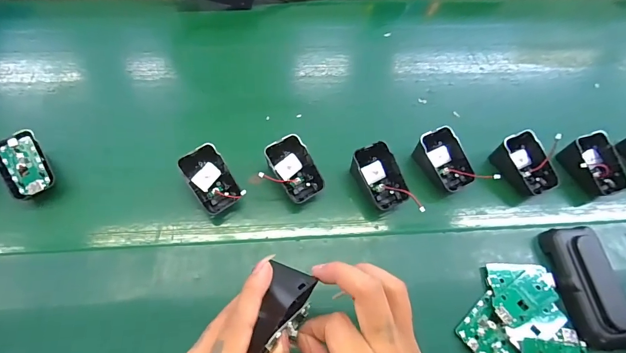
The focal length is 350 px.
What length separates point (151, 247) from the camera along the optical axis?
13.01 inches

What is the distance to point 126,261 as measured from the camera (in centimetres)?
32.0

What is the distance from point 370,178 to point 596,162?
26.8 centimetres

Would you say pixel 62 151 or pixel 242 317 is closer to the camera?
pixel 242 317

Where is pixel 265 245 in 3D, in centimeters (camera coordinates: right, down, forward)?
(-4.9, 6.8, 35.3)

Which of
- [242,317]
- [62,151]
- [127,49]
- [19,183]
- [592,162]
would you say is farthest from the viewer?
[127,49]

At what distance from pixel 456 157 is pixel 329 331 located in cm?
26.5

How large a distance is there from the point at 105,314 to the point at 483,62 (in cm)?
57.1

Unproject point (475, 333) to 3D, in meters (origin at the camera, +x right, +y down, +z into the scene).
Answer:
(0.145, 0.142, 0.347)

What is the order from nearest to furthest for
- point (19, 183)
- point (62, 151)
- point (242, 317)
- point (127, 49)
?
1. point (242, 317)
2. point (19, 183)
3. point (62, 151)
4. point (127, 49)

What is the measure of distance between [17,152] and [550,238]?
562 mm

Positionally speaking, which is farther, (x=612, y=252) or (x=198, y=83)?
(x=198, y=83)

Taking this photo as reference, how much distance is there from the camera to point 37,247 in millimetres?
347

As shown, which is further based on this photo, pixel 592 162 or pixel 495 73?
pixel 495 73

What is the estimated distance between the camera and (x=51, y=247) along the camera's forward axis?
0.359m

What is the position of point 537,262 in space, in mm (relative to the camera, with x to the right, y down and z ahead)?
(225, 86, 389)

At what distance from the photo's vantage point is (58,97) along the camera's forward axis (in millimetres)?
414

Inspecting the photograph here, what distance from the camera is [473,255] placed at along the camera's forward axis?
38.0 centimetres

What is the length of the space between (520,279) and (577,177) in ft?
0.523

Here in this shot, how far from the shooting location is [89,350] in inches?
11.34

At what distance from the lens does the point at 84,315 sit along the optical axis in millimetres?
299

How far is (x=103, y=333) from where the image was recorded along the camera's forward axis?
11.61 inches

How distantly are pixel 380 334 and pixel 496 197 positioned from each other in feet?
0.879
